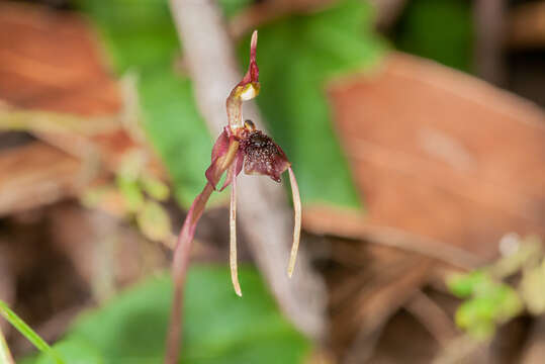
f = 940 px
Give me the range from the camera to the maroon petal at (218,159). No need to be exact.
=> 3 in
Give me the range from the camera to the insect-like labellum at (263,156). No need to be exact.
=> 3 in
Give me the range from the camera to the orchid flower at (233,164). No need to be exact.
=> 3 in
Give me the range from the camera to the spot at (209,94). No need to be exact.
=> 5 in
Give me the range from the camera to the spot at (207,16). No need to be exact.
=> 4 in
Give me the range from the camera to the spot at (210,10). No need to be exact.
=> 4 in
